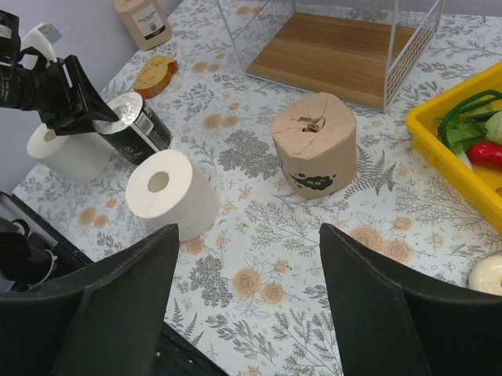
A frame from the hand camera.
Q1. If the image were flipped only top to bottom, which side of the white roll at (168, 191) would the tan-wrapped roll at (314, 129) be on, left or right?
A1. right

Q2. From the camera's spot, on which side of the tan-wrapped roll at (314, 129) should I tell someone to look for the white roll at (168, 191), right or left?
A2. left

